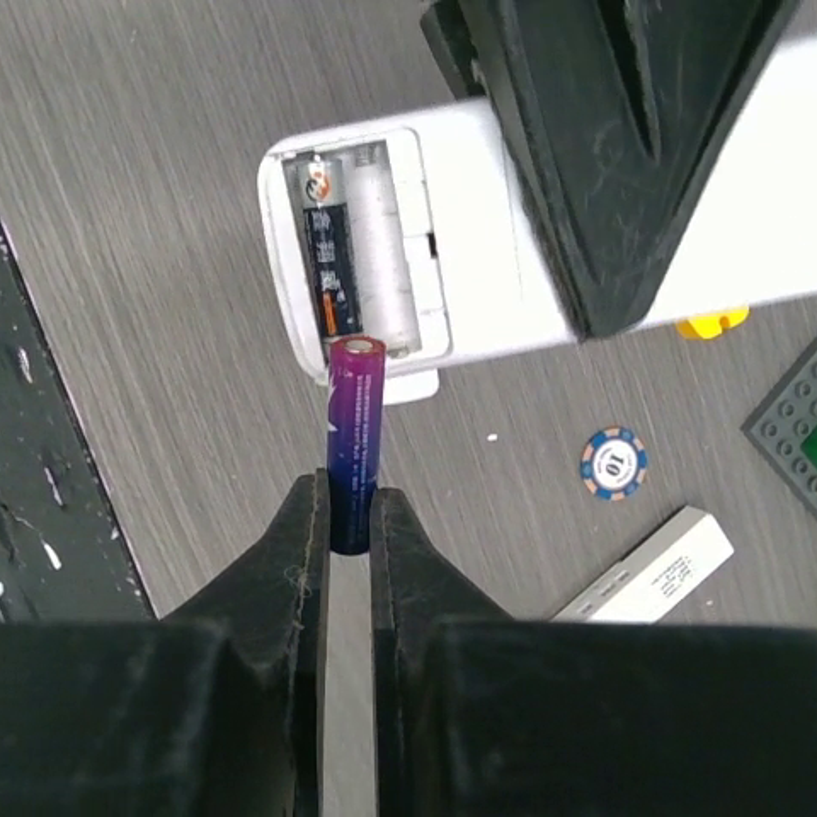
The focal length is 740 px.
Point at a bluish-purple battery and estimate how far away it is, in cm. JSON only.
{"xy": [354, 353], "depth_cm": 12.9}
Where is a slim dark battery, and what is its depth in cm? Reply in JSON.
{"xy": [324, 203], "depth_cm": 15.3}
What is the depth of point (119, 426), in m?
0.34
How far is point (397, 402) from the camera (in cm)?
37.0
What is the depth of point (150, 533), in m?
0.35
